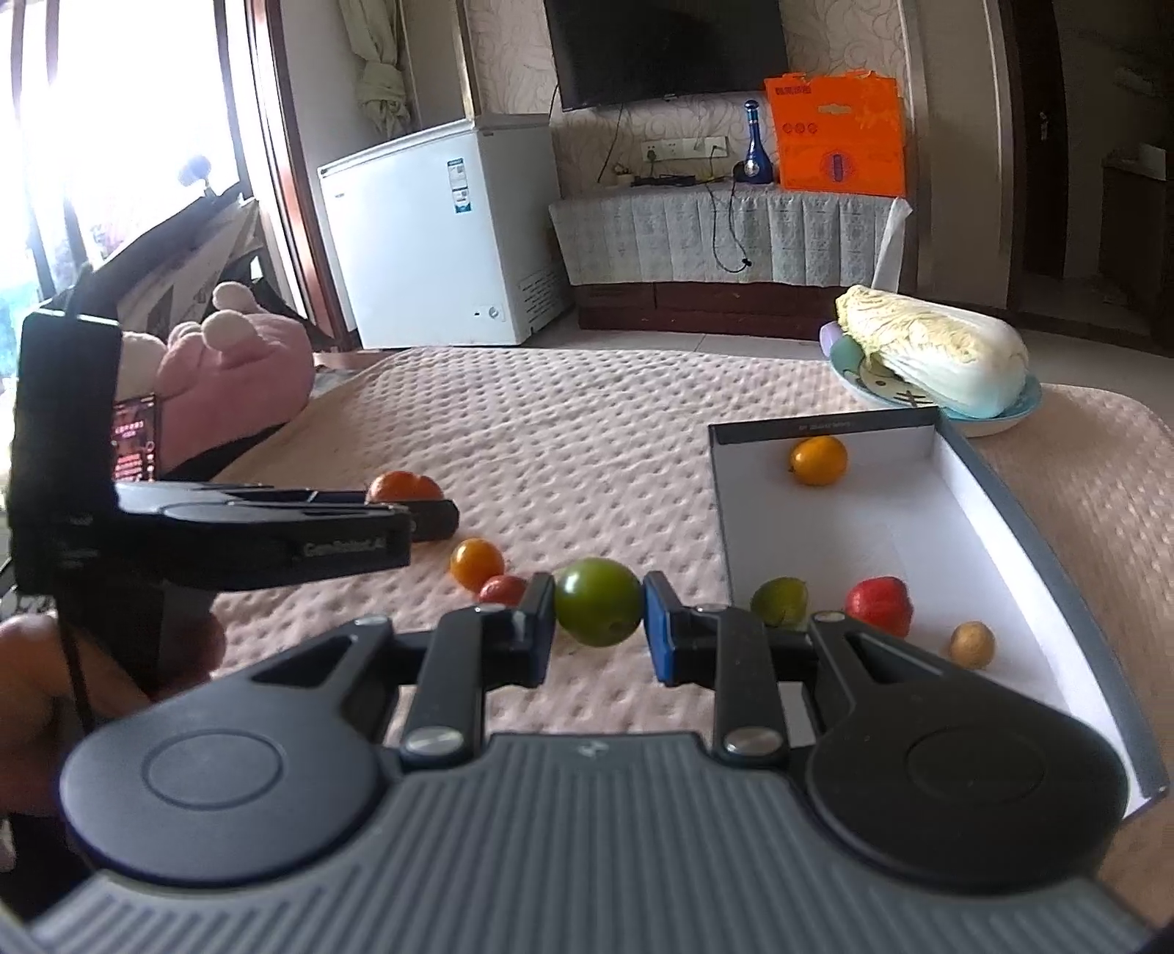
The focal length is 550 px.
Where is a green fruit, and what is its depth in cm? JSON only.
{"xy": [596, 597], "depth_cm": 12.9}
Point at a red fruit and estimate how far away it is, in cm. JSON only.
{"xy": [878, 601], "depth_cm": 21.9}
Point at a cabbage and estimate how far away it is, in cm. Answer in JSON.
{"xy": [968, 359], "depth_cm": 34.6}
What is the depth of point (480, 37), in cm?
188.4
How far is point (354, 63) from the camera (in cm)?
192.7
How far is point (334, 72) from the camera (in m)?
1.850
